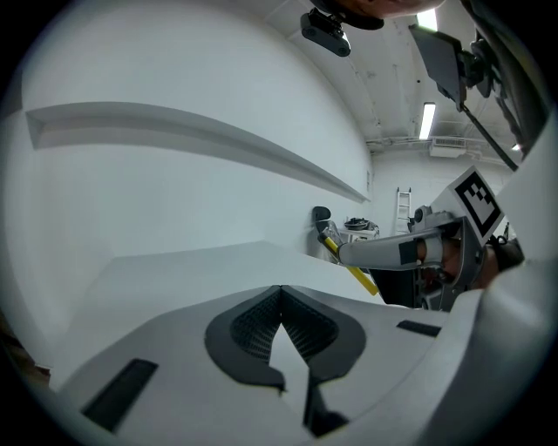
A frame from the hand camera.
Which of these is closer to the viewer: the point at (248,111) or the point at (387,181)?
point at (248,111)

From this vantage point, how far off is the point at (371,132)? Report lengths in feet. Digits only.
8.1

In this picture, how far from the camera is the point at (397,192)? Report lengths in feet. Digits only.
9.7

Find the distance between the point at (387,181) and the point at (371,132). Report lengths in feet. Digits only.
4.9

